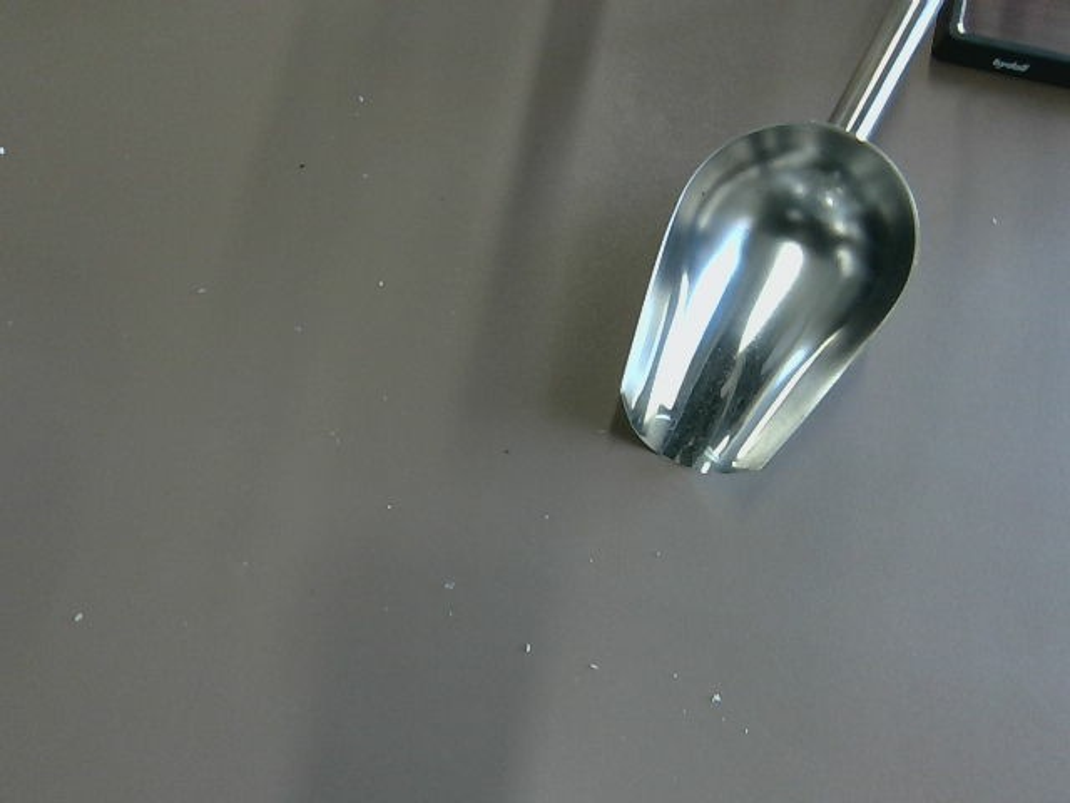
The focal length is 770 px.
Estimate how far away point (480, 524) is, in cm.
33.6
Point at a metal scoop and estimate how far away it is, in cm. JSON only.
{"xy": [769, 301], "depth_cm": 32.3}
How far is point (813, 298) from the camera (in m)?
0.320
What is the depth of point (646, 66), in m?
0.366
